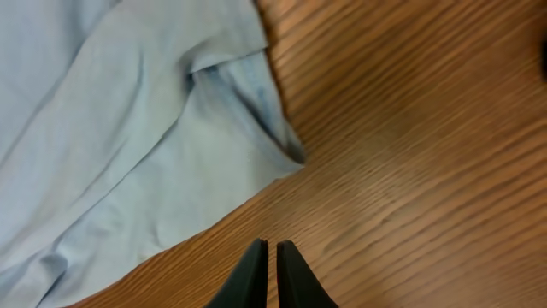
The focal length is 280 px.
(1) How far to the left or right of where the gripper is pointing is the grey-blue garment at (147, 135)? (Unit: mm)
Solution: Left 83 millimetres.
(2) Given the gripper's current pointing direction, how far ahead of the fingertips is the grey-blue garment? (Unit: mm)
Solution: 101 millimetres.
